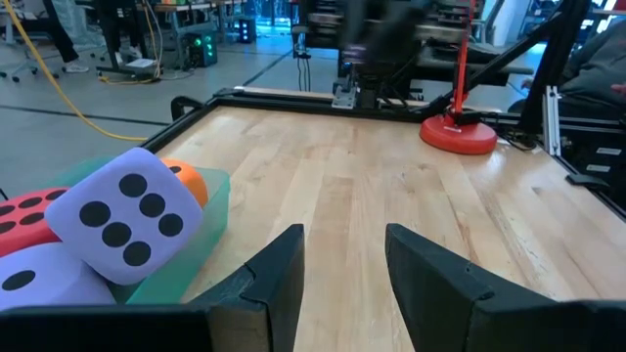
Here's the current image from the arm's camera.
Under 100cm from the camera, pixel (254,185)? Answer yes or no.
Yes.
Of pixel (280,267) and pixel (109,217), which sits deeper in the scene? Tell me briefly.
Of pixel (280,267) and pixel (109,217), the camera is farther from pixel (109,217).
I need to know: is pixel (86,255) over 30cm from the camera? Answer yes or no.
No.
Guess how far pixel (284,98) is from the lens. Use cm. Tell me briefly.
Pixel (284,98) sits 81.9cm from the camera.
